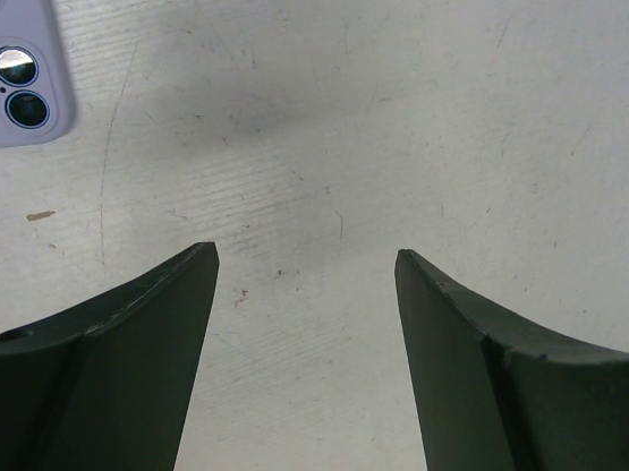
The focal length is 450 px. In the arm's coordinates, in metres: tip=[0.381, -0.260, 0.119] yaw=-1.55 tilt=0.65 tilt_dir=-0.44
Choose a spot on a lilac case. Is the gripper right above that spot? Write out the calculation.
Lilac case: at (5, 41)
Where the gripper would land: (253, 180)
Error right in the picture ≈ -0.101 m
Error up in the picture ≈ 0.070 m
Picture right, in the arm's axes = (cos(yaw), sin(yaw)) = (cos(-1.55), sin(-1.55)) = (0.021, -1.000)
Picture up, in the arm's axes = (-sin(yaw), cos(yaw)) = (1.000, 0.021)
Move = error right · picture right + error up · picture up = -0.101 · (0.021, -1.000) + 0.070 · (1.000, 0.021) = (0.068, 0.102) m
Goal = tip + move = (0.381, -0.260) + (0.068, 0.102) = (0.449, -0.158) m
Length of the move = √(0.068² + 0.102²) = 0.123 m
Lined up (within 0.02 m)? 0.123 ≥ 0.02, so no
